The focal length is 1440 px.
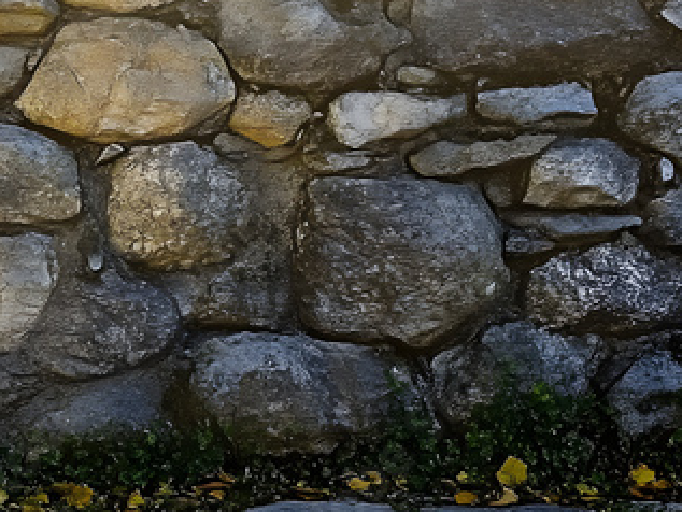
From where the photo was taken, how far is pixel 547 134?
10.7 ft

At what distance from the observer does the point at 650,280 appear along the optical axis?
10.9 feet

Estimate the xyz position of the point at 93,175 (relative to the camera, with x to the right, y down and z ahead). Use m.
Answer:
(-0.55, -0.18, 3.16)

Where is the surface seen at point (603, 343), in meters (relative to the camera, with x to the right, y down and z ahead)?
(0.59, 0.20, 3.36)

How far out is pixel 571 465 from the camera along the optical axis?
3.23m

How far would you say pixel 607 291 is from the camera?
3.31 m

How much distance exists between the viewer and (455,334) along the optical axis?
3292mm

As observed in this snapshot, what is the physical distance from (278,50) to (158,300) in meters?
0.61

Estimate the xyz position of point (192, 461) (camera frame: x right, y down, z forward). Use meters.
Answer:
(-0.32, 0.45, 3.12)

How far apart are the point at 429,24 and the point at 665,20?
0.53 m

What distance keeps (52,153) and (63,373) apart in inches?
19.0

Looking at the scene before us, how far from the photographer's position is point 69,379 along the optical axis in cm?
314

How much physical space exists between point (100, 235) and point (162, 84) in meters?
0.36

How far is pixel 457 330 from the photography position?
3287mm

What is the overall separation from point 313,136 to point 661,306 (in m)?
0.87

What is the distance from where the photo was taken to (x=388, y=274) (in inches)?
126

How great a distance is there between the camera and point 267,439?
317 centimetres

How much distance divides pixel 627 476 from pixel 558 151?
2.40ft
